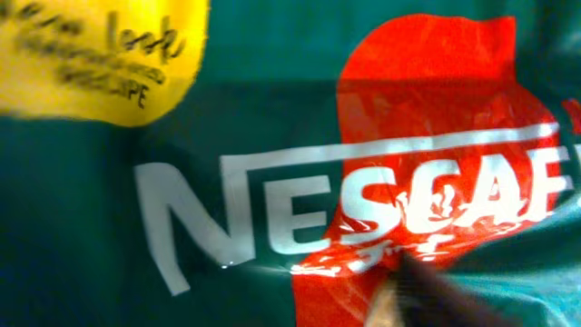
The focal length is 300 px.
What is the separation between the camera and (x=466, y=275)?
0.103 meters

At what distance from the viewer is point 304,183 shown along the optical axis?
88 millimetres

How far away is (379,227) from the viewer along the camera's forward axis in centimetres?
9.0

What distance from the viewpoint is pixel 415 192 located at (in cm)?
9.1

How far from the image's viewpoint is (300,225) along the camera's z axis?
0.088 meters

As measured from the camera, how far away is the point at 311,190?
88 mm

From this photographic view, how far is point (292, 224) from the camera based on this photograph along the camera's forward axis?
3.45 inches

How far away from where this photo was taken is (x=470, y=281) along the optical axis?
104mm
